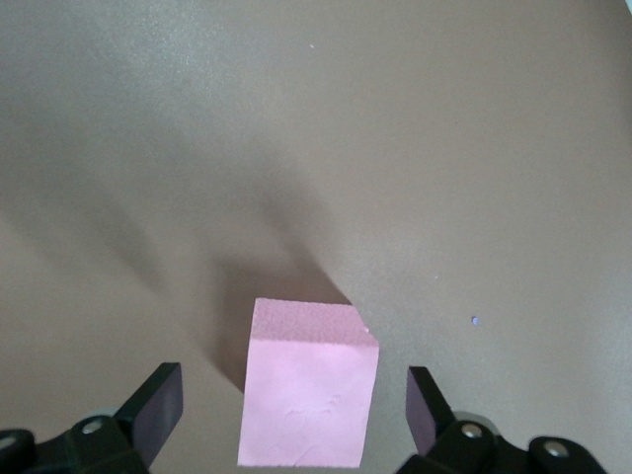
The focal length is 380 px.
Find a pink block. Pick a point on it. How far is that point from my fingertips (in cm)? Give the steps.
Where the fingertips would meet: at (295, 385), depth ≈ 16.4 cm
Pink block: at (311, 385), depth ≈ 17.7 cm
Forward = object depth − fingertip depth = 17.7 − 16.4 = 1.3 cm
Right of the fingertips ≈ 0.7 cm
Down from the fingertips ≈ 0.4 cm
Distance = √(forward² + right² + down²) = √(1.3² + 0.7² + 0.4²) = 1.5 cm
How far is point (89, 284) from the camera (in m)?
0.21
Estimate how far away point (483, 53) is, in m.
0.22
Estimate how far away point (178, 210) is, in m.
0.21
